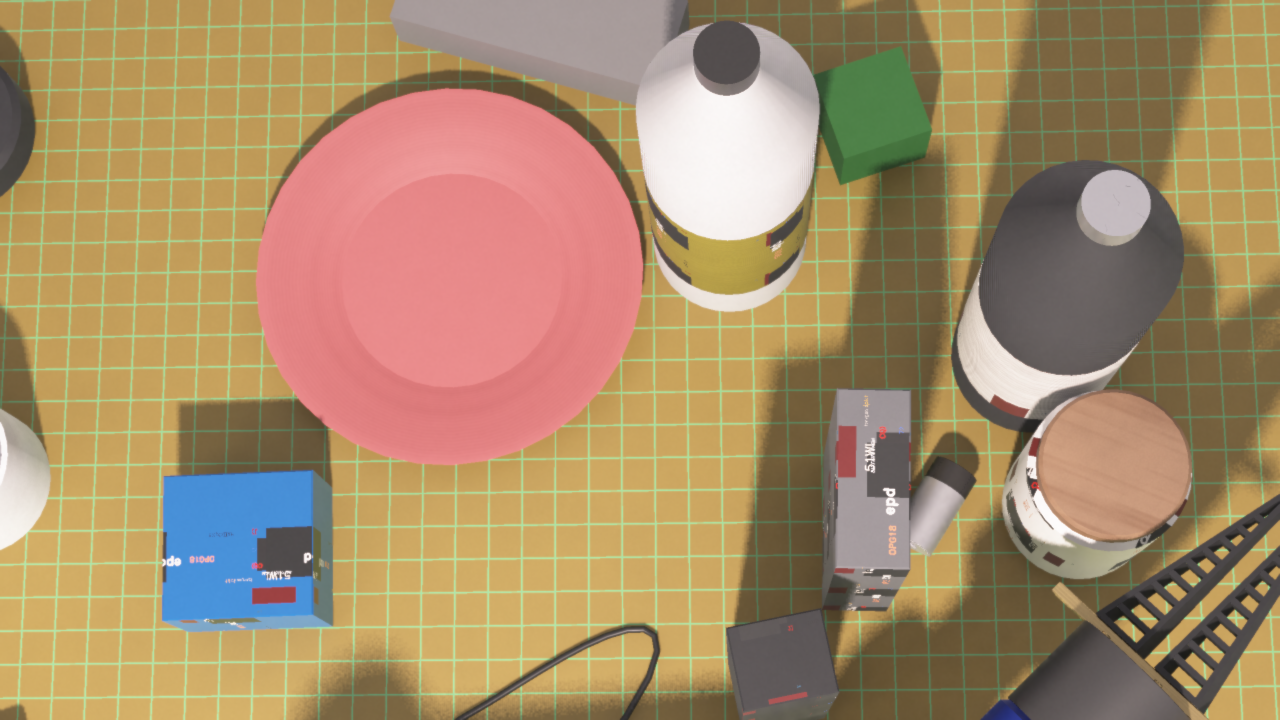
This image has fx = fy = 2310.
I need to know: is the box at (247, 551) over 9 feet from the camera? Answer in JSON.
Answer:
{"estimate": false}
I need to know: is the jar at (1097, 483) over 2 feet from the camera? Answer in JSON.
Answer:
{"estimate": true}
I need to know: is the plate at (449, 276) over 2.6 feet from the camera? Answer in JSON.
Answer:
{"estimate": true}
